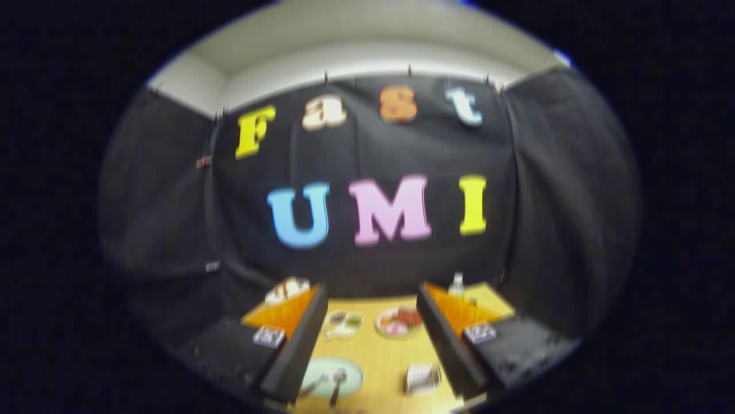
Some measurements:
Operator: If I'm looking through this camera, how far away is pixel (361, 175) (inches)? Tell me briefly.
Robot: Estimated at 33.1 in.
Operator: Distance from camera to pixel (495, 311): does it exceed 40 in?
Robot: No
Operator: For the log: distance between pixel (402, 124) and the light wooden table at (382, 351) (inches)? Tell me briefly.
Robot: 42.1 in
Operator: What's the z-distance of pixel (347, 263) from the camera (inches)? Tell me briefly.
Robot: Depth: 34.6 in.
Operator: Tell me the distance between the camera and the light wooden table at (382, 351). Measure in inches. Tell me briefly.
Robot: Looks like 17.5 in.
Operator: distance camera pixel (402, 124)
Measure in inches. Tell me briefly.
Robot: Approximately 32.0 in.
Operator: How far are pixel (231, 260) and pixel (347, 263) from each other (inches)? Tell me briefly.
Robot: Best guess: 29.3 in.
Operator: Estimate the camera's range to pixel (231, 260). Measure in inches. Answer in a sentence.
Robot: It's about 35.1 in away.
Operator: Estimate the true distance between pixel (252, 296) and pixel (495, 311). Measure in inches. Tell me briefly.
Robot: 52.5 in or so.
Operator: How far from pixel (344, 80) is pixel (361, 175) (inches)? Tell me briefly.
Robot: Roughly 26.4 in.
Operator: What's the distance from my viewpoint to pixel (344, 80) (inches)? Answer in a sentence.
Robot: It's roughly 30.9 in from the lens.
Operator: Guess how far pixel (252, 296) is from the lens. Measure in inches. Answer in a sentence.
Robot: The depth is 36.7 in.
